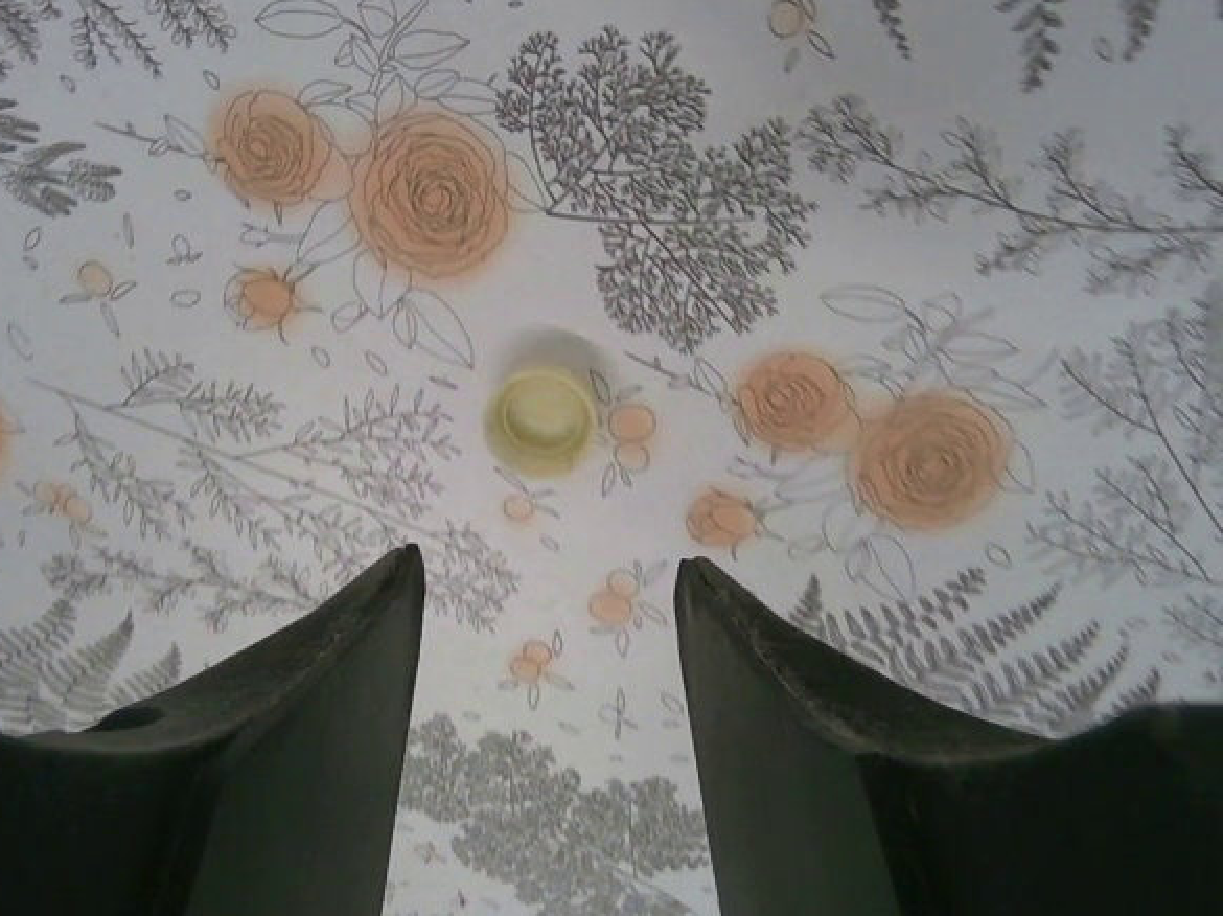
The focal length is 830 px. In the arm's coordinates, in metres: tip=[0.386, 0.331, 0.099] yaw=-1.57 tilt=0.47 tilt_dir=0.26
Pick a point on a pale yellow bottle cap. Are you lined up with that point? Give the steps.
Pale yellow bottle cap: pixel (548, 417)
Where the gripper would land: (591, 417)
Error right in the picture ≈ -0.011 m
Error up in the picture ≈ -0.001 m
Picture right, in the arm's axes = (cos(yaw), sin(yaw)) = (cos(-1.57), sin(-1.57)) = (0.001, -1.000)
Picture up, in the arm's axes = (-sin(yaw), cos(yaw)) = (1.000, 0.001)
Move = error right × picture right + error up × picture up = -0.011 × (0.001, -1.000) + (-0.001) × (1.000, 0.001) = (-0.001, 0.011) m
New position = tip + move = (0.386, 0.331) + (-0.001, 0.011) = (0.385, 0.342) m
Length of the move = √((-0.001)² + 0.011²) = 0.011 m
Lined up (within 0.02 m)? 0.011 < 0.02, so yes
